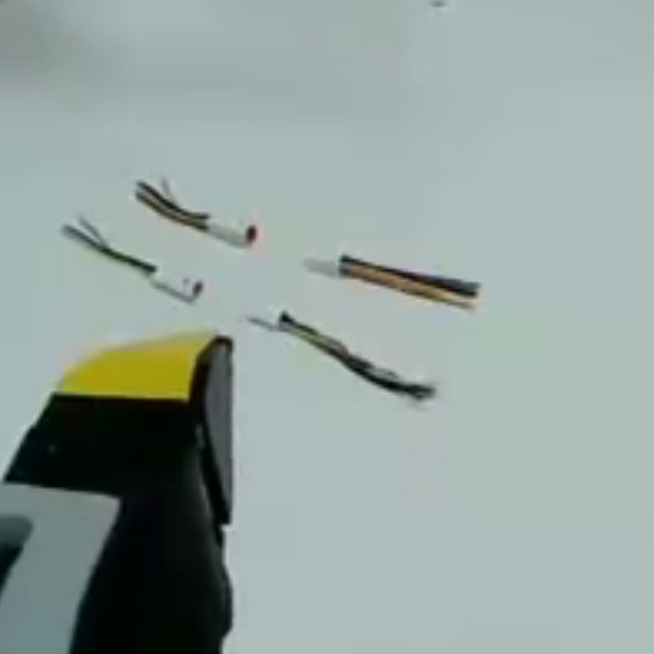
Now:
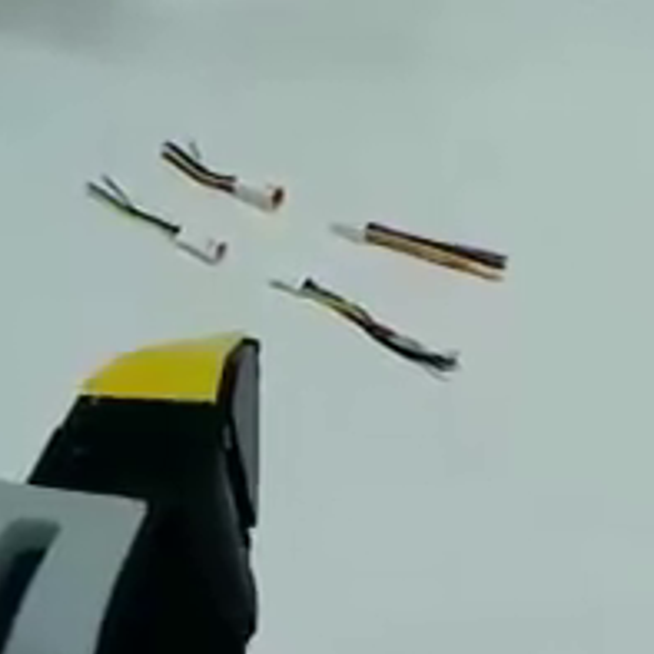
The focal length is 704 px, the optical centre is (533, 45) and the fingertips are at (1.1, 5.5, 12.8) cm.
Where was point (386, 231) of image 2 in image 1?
[360, 264]
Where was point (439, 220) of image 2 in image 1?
[410, 252]
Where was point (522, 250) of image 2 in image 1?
[496, 274]
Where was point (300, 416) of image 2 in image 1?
[278, 446]
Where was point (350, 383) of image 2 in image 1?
[328, 413]
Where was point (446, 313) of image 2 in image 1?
[423, 343]
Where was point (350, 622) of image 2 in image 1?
[337, 646]
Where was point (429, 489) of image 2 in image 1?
[412, 515]
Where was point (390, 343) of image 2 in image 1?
[367, 375]
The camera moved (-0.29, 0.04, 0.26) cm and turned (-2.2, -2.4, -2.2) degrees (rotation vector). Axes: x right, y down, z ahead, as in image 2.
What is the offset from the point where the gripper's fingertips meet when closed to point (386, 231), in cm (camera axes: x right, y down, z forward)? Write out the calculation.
Same point in image 1: (360, 264)
Lens distortion: too large to triangulate
Estimated depth ≈ 32.2 cm
Right of the camera ≈ -7.0 cm
Down from the camera ≈ 8.9 cm
Offset = (right, down, depth) - fingertips = (-7.0, 8.9, 32.2) - (1.1, 5.5, 12.8) = (-8.1, 3.4, 19.4) cm
Is that point where the fingertips would close? no
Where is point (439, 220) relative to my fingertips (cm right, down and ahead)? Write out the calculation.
Same point in image 1: (410, 252)
Lens distortion: small
Corrected for the turn = (410, 252) rotated by (2.2, 2.4, 2.2) degrees = (434, 217)
Shift in x = 434 - 439 = -5 px, too small to triangulate
Estimated depth ≈ 33.3 cm
Right of the camera ≈ -4.6 cm
Down from the camera ≈ 8.5 cm
Offset = (right, down, depth) - fingertips = (-4.6, 8.5, 33.3) - (1.1, 5.5, 12.8) = (-5.7, 3.0, 20.5) cm
Is that point where the fingertips would close? no
